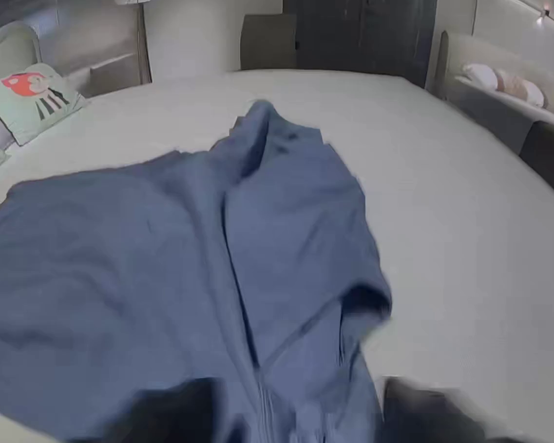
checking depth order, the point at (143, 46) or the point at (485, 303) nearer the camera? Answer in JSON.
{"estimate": "point at (485, 303)"}
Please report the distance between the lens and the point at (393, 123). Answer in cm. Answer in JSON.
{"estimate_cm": 50.5}
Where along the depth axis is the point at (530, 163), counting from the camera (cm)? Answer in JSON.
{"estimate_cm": 111.6}
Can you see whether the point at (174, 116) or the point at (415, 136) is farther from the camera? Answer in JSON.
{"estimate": "point at (174, 116)"}
